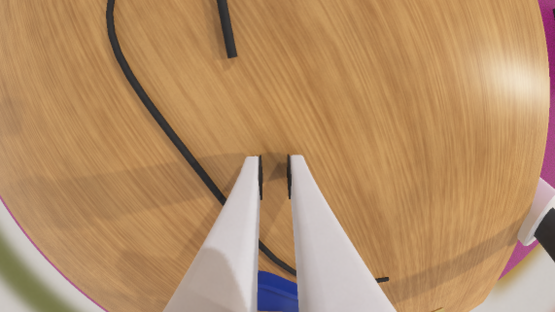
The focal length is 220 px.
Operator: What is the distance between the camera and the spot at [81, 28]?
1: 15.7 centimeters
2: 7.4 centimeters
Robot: 2: 7.4 centimeters
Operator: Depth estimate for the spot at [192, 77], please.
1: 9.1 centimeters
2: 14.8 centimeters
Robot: 1: 9.1 centimeters
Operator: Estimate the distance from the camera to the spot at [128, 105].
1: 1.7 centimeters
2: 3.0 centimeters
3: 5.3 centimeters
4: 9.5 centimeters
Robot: 4: 9.5 centimeters
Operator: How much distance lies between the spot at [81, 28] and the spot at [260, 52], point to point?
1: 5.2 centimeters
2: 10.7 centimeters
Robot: 2: 10.7 centimeters
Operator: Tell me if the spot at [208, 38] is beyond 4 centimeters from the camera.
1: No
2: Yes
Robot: 2: Yes
